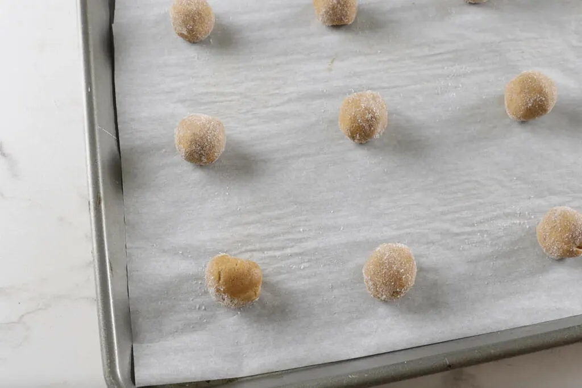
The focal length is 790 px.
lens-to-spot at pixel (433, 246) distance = 43.6 centimetres
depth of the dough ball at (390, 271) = 41.5 centimetres
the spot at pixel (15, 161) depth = 46.1 centimetres
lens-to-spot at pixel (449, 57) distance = 45.9 centimetres
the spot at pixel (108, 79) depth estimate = 44.1 centimetres
